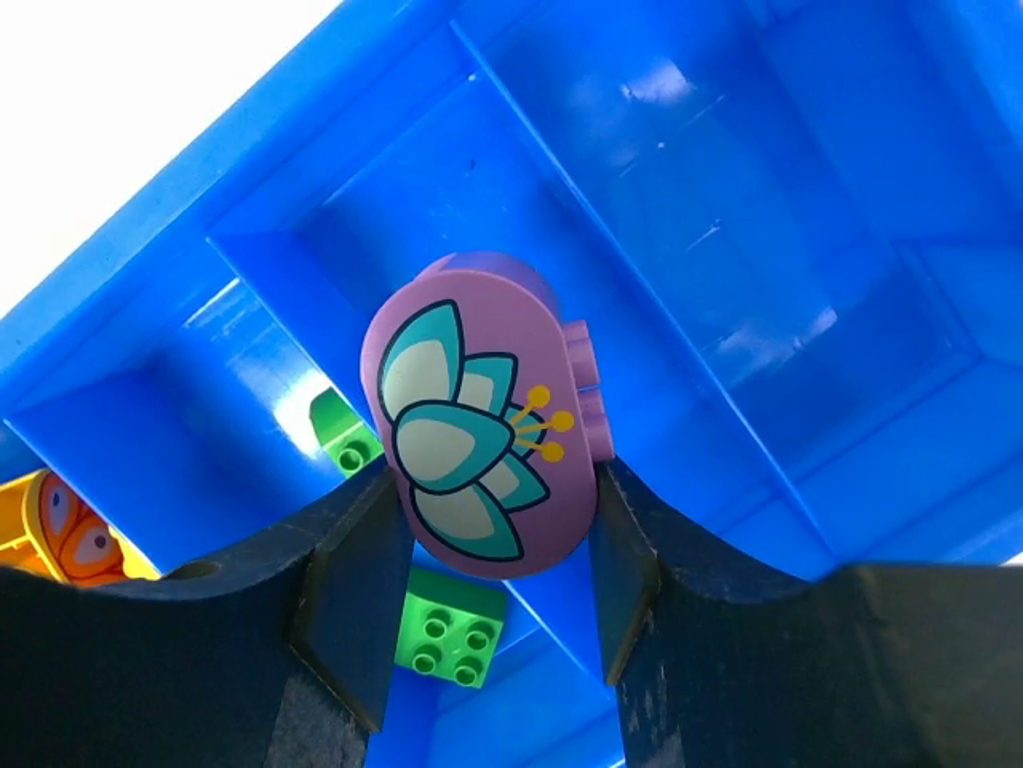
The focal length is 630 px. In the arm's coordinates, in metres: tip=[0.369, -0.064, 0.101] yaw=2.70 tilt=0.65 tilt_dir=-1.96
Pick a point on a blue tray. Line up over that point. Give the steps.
Blue tray: at (769, 191)
Where the gripper would land: (500, 460)
Offset right in the image ≈ 0.084 m
Offset up in the image ≈ 0.067 m
Image right, in the arm's axes = (cos(yaw), sin(yaw)) = (cos(2.70), sin(2.70)) = (-0.904, 0.427)
Image up, in the arm's axes = (-sin(yaw), cos(yaw)) = (-0.427, -0.904)
Move = offset right * image right + offset up * image up = 0.084 * (-0.904, 0.427) + 0.067 * (-0.427, -0.904) = (-0.105, -0.025) m
Goal = tip + move = (0.369, -0.064) + (-0.105, -0.025) = (0.264, -0.089) m
Distance to move = sqrt((-0.105)^2 + (-0.025)^2) = 0.108 m
Already lined up (within 0.02 m)? 0.108 >= 0.02, so no
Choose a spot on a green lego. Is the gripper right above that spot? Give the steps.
Green lego: at (453, 620)
Where the gripper would land: (500, 460)
Offset right in the image ≈ -0.024 m
Offset up in the image ≈ -0.085 m
Image right, in the arm's axes = (cos(yaw), sin(yaw)) = (cos(2.70), sin(2.70)) = (-0.904, 0.427)
Image up, in the arm's axes = (-sin(yaw), cos(yaw)) = (-0.427, -0.904)
Move = offset right * image right + offset up * image up = -0.024 * (-0.904, 0.427) + (-0.085) * (-0.427, -0.904) = (0.058, 0.067) m
Goal = tip + move = (0.369, -0.064) + (0.058, 0.067) = (0.427, 0.003) m
Distance to move = sqrt(0.058^2 + 0.067^2) = 0.089 m
Lined up (within 0.02 m)? 0.089 >= 0.02, so no
